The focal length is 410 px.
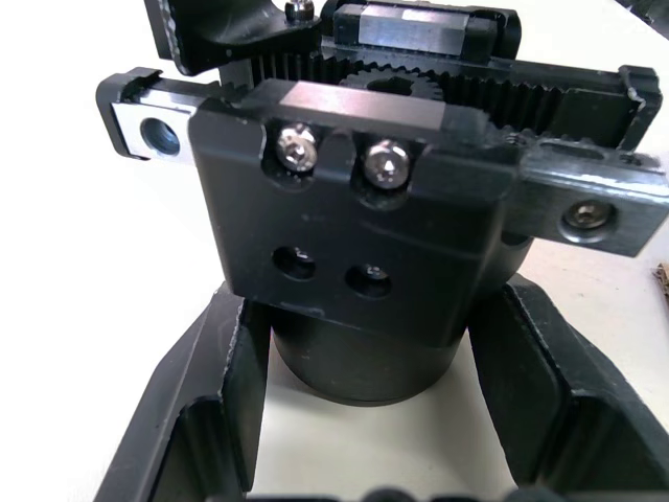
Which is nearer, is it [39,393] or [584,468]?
[584,468]

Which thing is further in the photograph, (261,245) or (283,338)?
(283,338)

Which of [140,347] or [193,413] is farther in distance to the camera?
[140,347]

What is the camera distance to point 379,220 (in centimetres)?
4.8

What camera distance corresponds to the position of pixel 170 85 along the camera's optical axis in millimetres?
64

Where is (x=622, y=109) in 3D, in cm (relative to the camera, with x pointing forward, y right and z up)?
(6.0, 4.3, 2.0)

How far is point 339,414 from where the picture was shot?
8.9 centimetres

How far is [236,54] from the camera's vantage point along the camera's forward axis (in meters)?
0.064

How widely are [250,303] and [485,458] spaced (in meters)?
0.057

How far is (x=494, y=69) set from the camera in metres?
0.065

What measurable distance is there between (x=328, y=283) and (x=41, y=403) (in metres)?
0.078

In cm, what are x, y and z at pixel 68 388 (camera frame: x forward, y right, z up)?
(9.2, -5.9, -3.2)

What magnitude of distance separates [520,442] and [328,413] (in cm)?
3.9

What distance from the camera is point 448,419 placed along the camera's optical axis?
0.288ft

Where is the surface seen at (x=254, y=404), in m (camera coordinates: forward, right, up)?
(0.070, -0.013, -0.027)

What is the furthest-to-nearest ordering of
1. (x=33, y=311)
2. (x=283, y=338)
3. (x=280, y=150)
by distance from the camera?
(x=33, y=311), (x=283, y=338), (x=280, y=150)

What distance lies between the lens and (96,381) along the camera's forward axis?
93 mm

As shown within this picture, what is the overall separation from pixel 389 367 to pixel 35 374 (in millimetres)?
82

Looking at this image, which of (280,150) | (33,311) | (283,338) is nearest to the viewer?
(280,150)

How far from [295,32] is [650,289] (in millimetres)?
116

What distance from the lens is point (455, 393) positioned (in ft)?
0.301

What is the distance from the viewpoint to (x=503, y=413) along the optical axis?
2.76 inches

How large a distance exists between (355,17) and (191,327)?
5.9 cm
